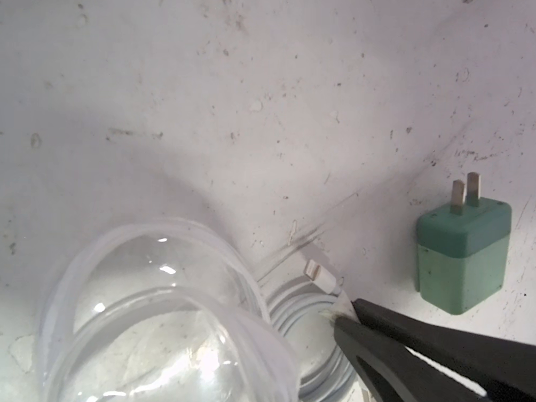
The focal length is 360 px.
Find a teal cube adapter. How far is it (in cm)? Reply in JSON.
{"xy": [463, 233], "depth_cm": 16.3}
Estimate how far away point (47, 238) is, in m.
0.108
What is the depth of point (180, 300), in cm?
12.7
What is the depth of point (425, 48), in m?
0.159
